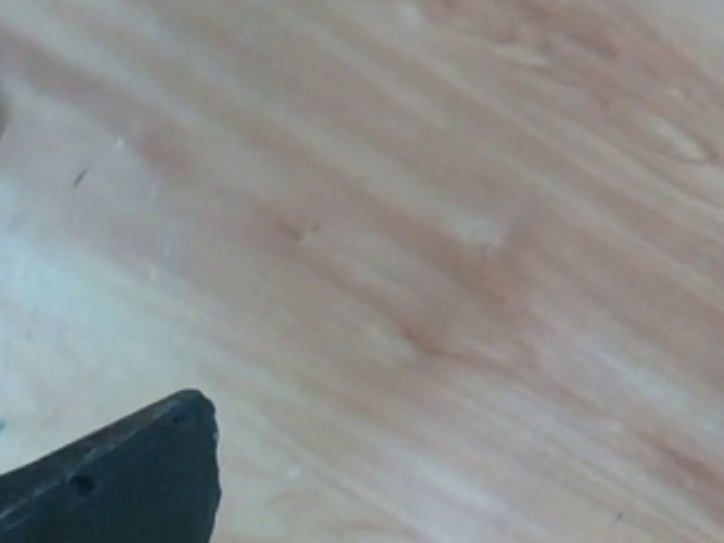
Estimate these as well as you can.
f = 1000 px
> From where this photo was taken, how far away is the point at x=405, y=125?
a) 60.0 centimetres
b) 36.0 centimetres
b)
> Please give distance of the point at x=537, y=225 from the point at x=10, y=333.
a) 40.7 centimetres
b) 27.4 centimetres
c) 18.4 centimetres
c)
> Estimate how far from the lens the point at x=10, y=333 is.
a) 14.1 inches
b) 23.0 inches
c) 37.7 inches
a)
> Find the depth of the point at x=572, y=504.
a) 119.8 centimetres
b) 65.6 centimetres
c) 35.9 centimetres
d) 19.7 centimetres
c)
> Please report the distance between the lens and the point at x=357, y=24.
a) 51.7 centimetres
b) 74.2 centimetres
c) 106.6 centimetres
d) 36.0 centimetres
d)
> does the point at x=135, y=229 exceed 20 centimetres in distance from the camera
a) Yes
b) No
a)
